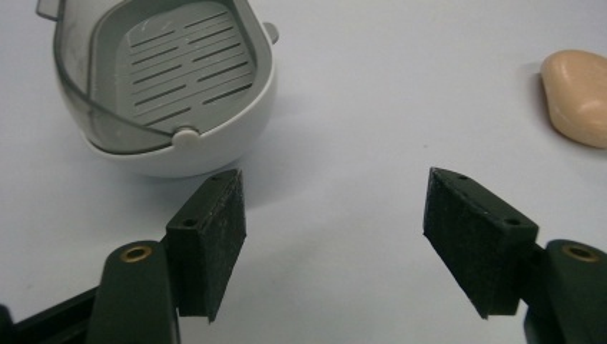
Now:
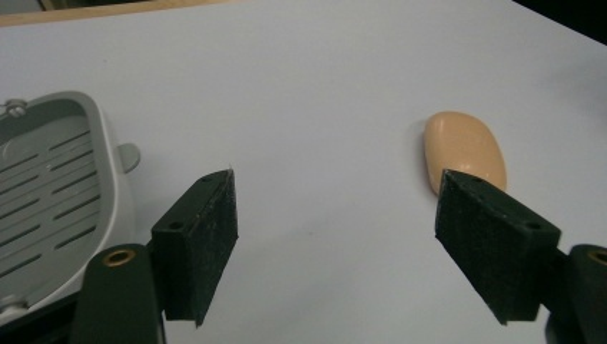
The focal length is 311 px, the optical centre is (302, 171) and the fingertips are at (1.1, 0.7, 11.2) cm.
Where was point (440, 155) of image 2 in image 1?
[567, 96]
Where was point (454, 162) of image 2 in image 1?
[583, 102]
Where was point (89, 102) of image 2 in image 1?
out of view
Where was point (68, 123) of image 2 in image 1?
[201, 7]
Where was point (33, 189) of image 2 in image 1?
[175, 57]
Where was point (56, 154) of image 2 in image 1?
[192, 30]
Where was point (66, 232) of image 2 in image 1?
[213, 91]
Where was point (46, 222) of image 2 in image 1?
[191, 83]
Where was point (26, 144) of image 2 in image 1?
[164, 21]
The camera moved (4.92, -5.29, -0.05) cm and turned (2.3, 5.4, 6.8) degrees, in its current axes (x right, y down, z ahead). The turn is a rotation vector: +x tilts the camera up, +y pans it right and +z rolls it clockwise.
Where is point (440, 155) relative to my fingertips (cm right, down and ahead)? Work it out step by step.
Match in image 1: (567, 96)
Lens distortion: small
Corrected for the turn = (567, 96) rotated by (-2.3, -5.4, -6.8) degrees = (509, 87)
Parallax in x = 509 − 440 = 69 px
Pixels from centre = 509 − 302 = 207 px
Depth = (focal length × move right − pixels from centre × move ahead) ÷ parallax = (311 × 4.92 − 207 × (-0.05)) ÷ 69 = (1530.12 − (-10.35)) ÷ 69 = 1540.47 ÷ 69 = 22.3 cm
Right of the camera = (x − centre x) × depth ÷ focal length = (440 − 302) × 22.3 ÷ 311 = 9.9 cm
Down from the camera = (y − centre y) × depth ÷ focal length = (155 − 171) × 22.3 ÷ 311 = -1.1 cm
From the fingertips = (right, down, depth) − fingertips = (9.9, -1.1, 22.3) − (1.1, 0.7, 11.2) = (8.8, -1.8, 11.1) cm
Between the fingers? no
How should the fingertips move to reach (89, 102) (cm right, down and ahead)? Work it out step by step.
Match in image 1: out of view, so can't triangulate
Estimated depth ≈ 16.7 cm
Right of the camera = (x − centre x) × depth ÷ focal length = (89 − 302) × 16.7 ÷ 311 = -11.4 cm
Down from the camera = (y − centre y) × depth ÷ focal length = (102 − 171) × 16.7 ÷ 311 = -3.7 cm
From the fingertips = (right, down, depth) − fingertips = (-11.4, -3.7, 16.7) − (1.1, 0.7, 11.2) = (-12.5, -4.4, 5.5) cm
Between the fingers? no
